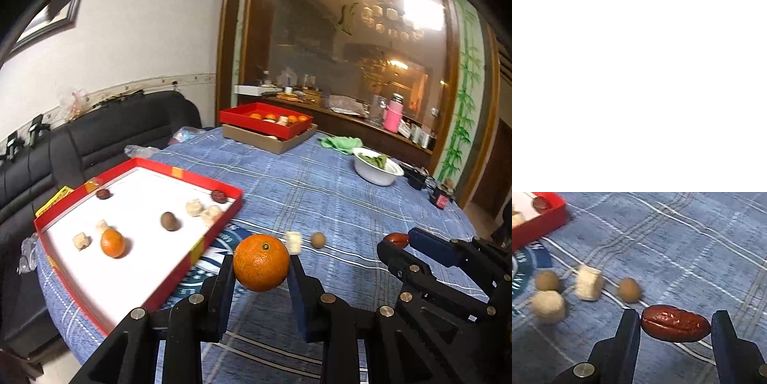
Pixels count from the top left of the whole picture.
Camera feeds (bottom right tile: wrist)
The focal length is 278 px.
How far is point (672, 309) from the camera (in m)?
0.122
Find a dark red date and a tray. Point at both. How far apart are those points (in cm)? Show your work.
Dark red date: at (676, 323), depth ≈ 11.7 cm
Tray: at (552, 216), depth ≈ 28.6 cm
Difference across the image ≈ 15.4 cm
Depth difference = 28.6 - 11.7 = 16.9 cm
Distance = √(difference across the image² + depth difference²) = √(15.4² + 16.9²) = 22.9 cm
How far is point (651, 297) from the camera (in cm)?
25.7
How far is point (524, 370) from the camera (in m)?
0.172
